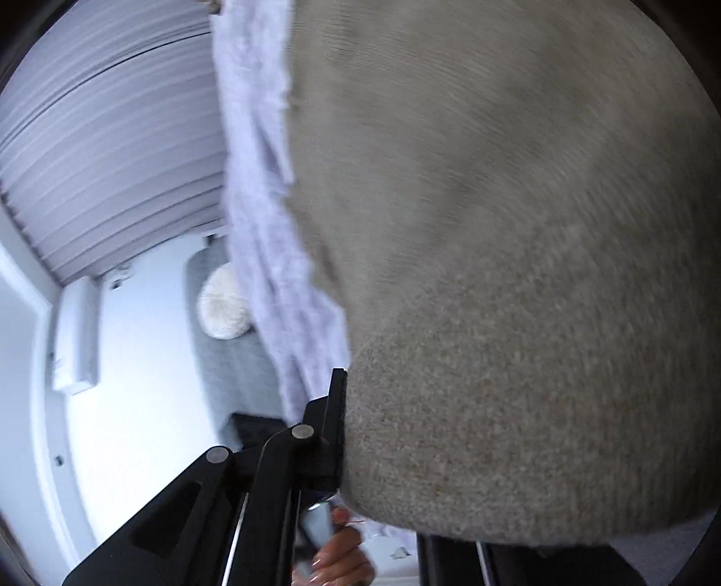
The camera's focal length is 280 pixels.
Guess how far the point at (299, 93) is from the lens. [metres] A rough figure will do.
0.16 metres
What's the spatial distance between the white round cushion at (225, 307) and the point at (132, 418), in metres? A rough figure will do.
0.91 metres
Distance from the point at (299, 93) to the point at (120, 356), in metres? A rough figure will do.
1.86 metres
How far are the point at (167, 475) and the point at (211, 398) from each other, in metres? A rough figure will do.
0.55 metres
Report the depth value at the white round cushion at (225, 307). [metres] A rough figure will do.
1.16 metres
